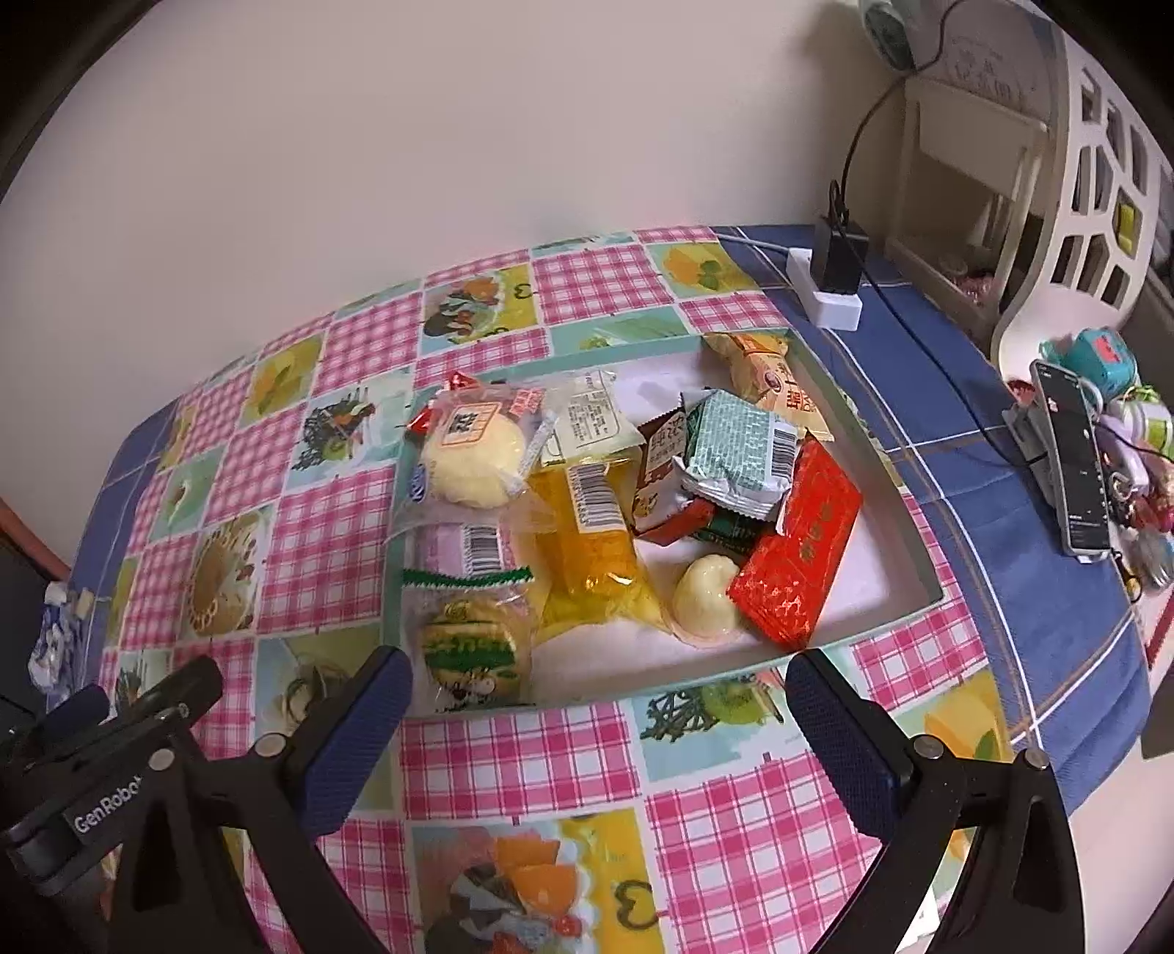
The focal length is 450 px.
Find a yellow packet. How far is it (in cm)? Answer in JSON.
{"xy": [596, 571], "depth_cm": 20.2}
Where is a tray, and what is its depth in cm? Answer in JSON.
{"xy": [886, 581], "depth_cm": 21.6}
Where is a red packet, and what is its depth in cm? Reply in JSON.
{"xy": [780, 588], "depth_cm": 19.9}
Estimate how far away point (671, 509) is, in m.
0.22
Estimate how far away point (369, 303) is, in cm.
43.9
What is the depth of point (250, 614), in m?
0.26
